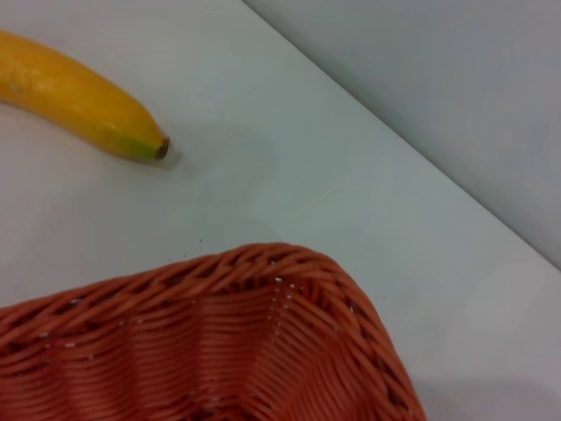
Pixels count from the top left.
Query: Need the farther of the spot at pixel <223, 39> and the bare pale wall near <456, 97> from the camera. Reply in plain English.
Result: Between the spot at pixel <223, 39> and the bare pale wall near <456, 97>, the more distant from the lens is the spot at pixel <223, 39>.
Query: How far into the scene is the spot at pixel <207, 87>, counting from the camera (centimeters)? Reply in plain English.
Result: The range from the camera to the spot at pixel <207, 87> is 35.2 cm.
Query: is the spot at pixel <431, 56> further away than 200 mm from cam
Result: yes
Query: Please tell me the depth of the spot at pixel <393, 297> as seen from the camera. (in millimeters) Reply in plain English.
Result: Along the camera's viewing axis, the spot at pixel <393, 297> is 294 mm out.
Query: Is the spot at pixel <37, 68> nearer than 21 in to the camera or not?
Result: yes
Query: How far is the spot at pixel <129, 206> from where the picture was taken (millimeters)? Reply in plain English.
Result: The depth of the spot at pixel <129, 206> is 295 mm.
